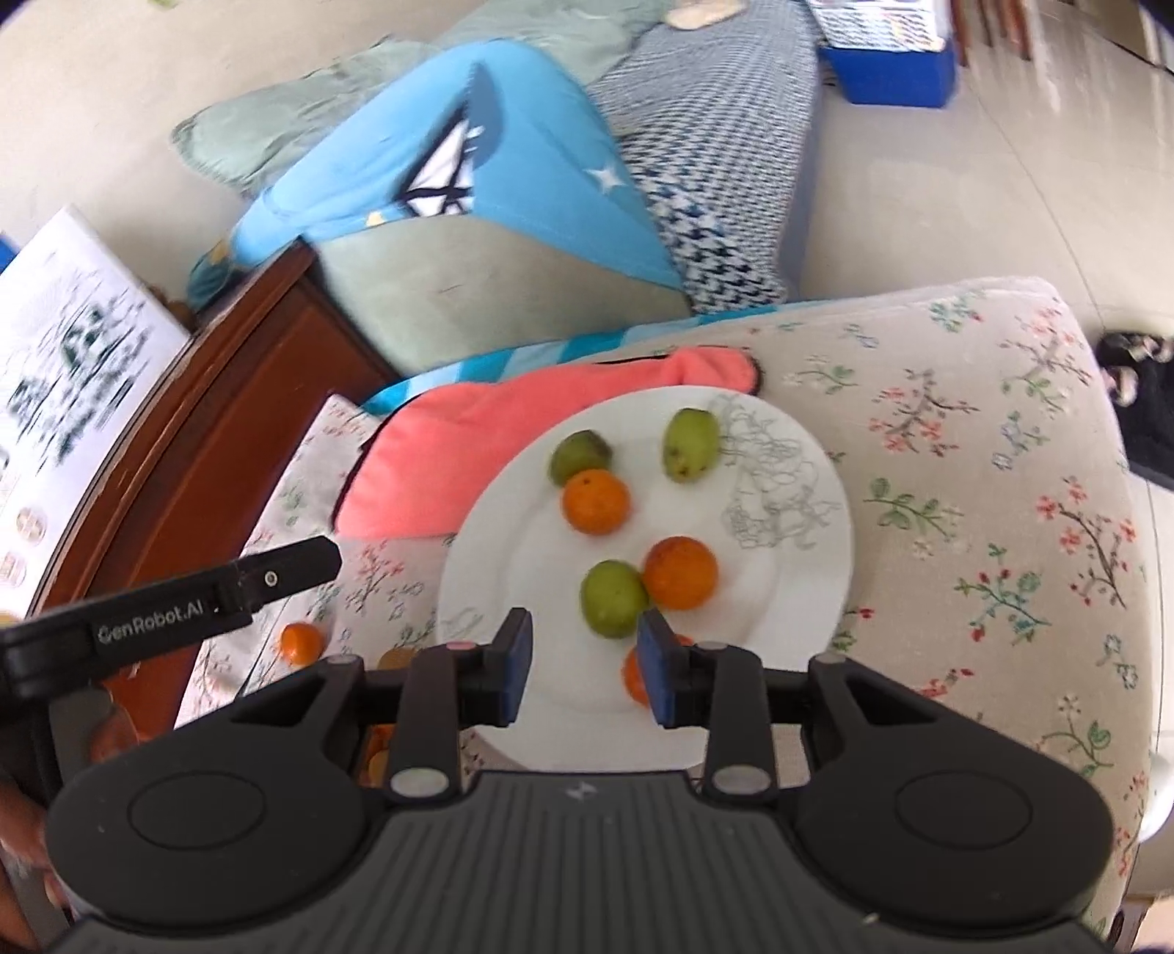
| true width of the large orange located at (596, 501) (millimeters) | 33 |
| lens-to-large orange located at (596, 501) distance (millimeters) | 258 |
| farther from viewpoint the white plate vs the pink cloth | pink cloth |
